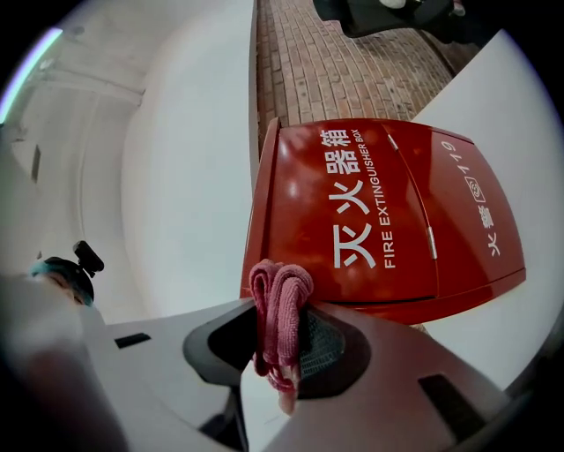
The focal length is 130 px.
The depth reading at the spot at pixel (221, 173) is 51.8 centimeters.
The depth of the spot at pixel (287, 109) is 52.1 centimeters.
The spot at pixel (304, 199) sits 15.5 centimeters from the camera.
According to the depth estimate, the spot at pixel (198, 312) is 6.6 centimeters from the camera.
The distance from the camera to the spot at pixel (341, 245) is 12.7 centimeters.
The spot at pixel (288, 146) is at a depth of 19.3 centimeters.
